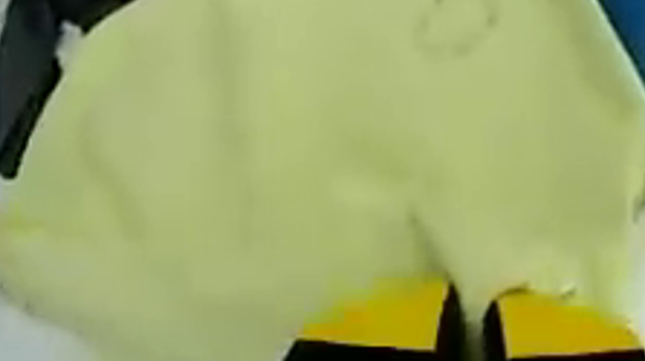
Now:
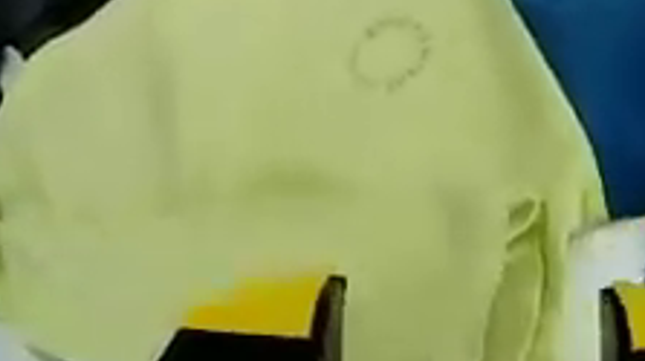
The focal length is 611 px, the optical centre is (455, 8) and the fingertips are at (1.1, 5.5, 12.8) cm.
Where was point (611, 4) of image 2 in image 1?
out of view
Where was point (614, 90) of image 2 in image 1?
out of view
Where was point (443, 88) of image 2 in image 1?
[510, 56]
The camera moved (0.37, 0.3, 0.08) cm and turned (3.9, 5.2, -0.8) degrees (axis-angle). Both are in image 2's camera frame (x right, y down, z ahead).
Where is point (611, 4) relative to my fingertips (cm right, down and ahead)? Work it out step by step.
In image 1: out of view, so can't triangulate
Estimated depth ≈ 19.7 cm
Right of the camera ≈ 5.2 cm
Down from the camera ≈ -0.1 cm
From the fingertips = (right, down, depth) - fingertips = (5.2, -0.1, 19.7) - (1.1, 5.5, 12.8) = (4.1, -5.6, 6.9) cm
Would the fingertips close on that exact spot? no
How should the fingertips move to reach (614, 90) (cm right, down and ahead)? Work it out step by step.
In image 1: out of view, so can't triangulate
Estimated depth ≈ 17.8 cm
Right of the camera ≈ 4.8 cm
Down from the camera ≈ 2.5 cm
From the fingertips = (right, down, depth) - fingertips = (4.8, 2.5, 17.8) - (1.1, 5.5, 12.8) = (3.7, -3.0, 5.0) cm
Would the fingertips close on that exact spot? no
